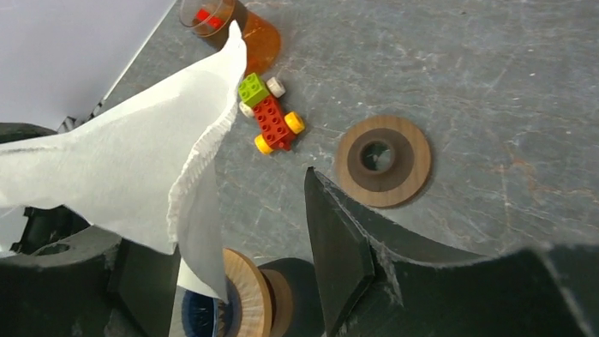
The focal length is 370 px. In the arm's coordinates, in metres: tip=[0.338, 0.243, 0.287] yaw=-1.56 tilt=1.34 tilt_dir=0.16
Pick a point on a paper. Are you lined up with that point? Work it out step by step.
Paper: at (124, 169)
Spot straight below the gripper: (246, 178)
Error right in the image: about -0.001 m
Error up in the image: about -0.013 m (as if seen from straight overhead; perspective puts the point's pixel above the landing spot)
Image right, in the arm's axes = (cos(yaw), sin(yaw)) = (cos(-1.56), sin(-1.56)) = (0.011, -1.000)
Image up, in the arm's axes = (-sin(yaw), cos(yaw)) = (1.000, 0.011)
Move = error right * image right + error up * image up = -0.001 * (0.011, -1.000) + (-0.013) * (1.000, 0.011) = (-0.013, 0.001) m
Target = tip + move = (0.338, 0.243) + (-0.013, 0.001) = (0.325, 0.244) m
Distance to move = sqrt((-0.013)^2 + 0.001^2) = 0.013 m
Lined up (within 0.02 m)? 0.013 < 0.02, so yes
